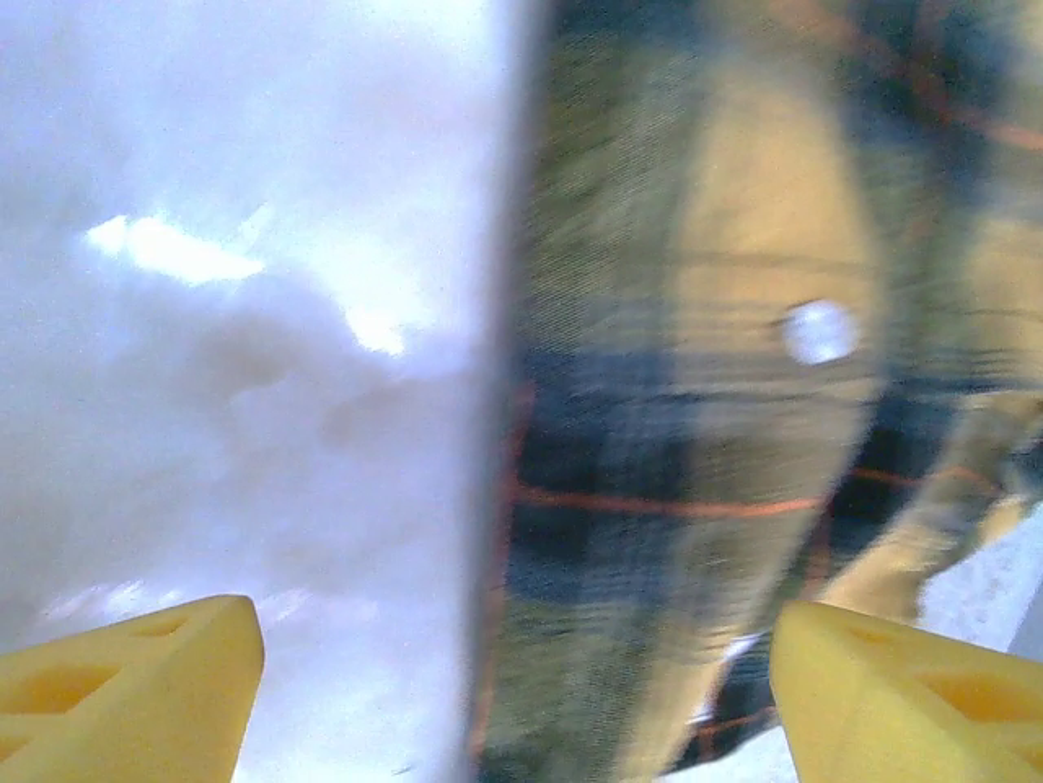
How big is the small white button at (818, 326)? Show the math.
True size ≈ 1.3 cm
Endpoints: (810, 302), (830, 360)
Apparent size = √((830 − 810)² + (360 − 302)²) = 61 px
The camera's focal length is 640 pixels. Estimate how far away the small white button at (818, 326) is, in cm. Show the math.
Depth = focal length × true size ÷ apparent size = 640 × 1.3 ÷ 61 = 13.6 cm
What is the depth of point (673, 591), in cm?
14.0
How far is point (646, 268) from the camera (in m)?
0.122
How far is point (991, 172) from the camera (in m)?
0.190
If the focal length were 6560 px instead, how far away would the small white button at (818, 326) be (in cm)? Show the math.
Depth = focal length × true size ÷ apparent size = 6560 × 1.3 ÷ 61 = 139.8 cm
